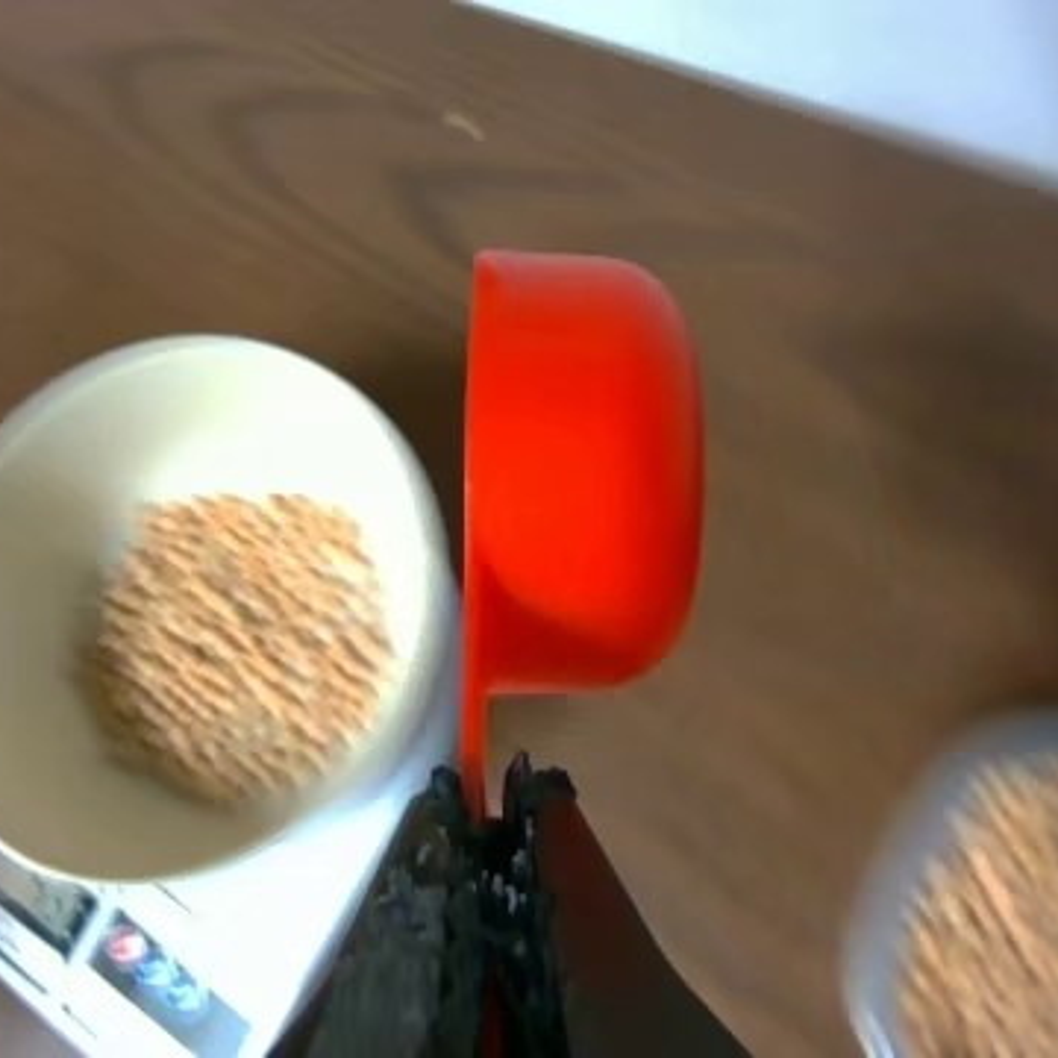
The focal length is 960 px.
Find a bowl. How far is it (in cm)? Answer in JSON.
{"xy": [168, 601], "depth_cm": 34.3}
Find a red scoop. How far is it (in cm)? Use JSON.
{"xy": [580, 468], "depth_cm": 10.1}
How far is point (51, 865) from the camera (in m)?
0.263
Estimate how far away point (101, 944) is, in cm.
33.8
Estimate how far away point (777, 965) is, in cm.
30.9
